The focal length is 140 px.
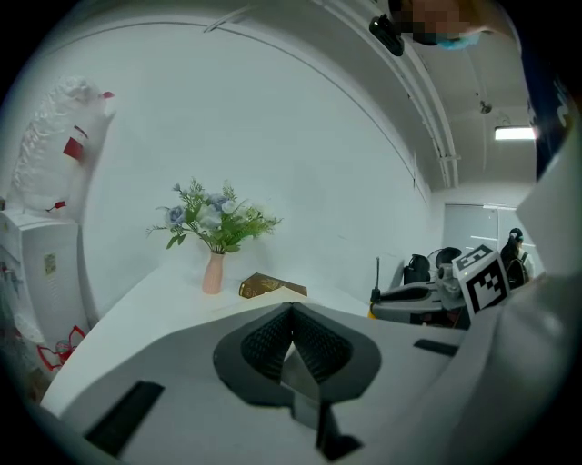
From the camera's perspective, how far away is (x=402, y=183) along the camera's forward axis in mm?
1254

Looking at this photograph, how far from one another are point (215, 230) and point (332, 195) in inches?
25.15

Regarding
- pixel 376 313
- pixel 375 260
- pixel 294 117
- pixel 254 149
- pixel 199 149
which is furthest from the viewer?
pixel 375 260

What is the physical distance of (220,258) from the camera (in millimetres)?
390

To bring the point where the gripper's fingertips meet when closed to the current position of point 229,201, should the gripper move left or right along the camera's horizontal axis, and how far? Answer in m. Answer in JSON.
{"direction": "left", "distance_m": 0.158}

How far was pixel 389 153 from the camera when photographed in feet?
3.595

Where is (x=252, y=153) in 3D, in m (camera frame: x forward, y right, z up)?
(0.527, -0.165, 0.337)

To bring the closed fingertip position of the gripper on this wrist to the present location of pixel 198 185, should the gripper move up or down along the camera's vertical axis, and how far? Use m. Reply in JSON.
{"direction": "up", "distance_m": 0.181}

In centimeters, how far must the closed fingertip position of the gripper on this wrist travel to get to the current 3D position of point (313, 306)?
1.5

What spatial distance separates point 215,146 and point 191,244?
39.5 centimetres

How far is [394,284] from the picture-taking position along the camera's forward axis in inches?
51.87

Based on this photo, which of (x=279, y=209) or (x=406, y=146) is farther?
(x=406, y=146)

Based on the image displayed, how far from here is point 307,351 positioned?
0.247 ft

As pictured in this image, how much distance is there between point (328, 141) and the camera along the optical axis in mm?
712

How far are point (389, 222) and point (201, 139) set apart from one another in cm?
147.5

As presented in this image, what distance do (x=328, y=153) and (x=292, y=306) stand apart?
2.735 ft

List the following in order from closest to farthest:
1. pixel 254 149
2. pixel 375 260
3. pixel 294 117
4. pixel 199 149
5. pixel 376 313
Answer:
1. pixel 376 313
2. pixel 199 149
3. pixel 254 149
4. pixel 294 117
5. pixel 375 260

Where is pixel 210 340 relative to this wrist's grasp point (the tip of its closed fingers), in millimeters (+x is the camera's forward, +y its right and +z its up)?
(-59, -47, 1)

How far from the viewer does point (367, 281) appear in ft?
3.330

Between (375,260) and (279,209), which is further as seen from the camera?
(375,260)

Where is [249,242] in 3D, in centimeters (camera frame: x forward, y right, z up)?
(55.7, -17.3, -4.3)

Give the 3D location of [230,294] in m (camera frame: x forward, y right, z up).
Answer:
(0.410, -0.200, -0.206)

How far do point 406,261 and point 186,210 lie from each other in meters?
2.148

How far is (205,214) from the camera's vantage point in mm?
290

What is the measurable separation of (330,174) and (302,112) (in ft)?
1.293

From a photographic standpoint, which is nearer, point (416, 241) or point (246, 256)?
point (246, 256)

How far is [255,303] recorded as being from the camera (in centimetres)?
27.3
